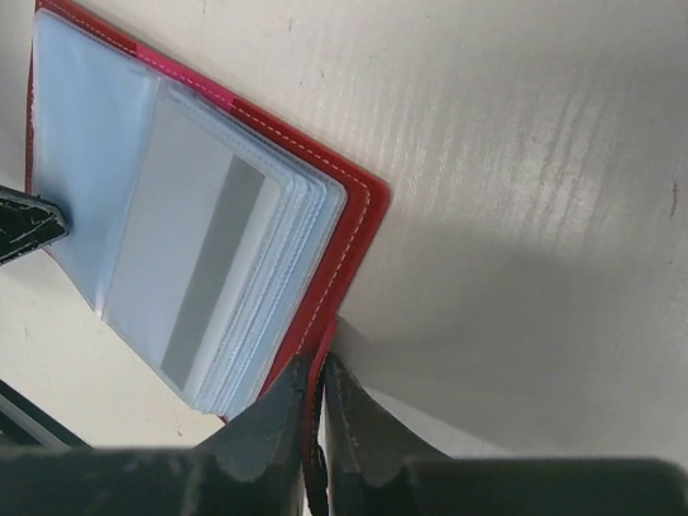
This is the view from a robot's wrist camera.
Measured left/right from the fingertips, the wallet at (223, 230) sits 29 millimetres to the left.
In the gripper's forward direction, the gap from the tips to the wallet at (223, 230) measures 33 millimetres.
